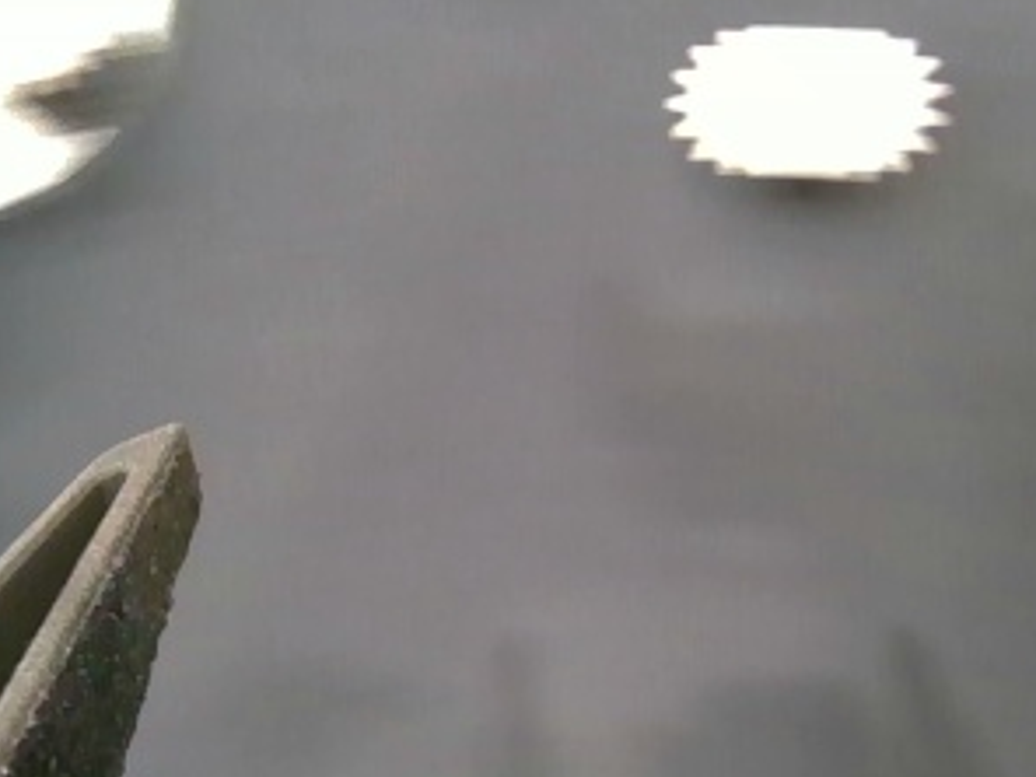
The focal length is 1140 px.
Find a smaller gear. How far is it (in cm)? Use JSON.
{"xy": [806, 96], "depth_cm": 29.1}
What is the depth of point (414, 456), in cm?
32.5
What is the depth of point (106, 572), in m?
0.10
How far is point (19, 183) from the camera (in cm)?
35.8
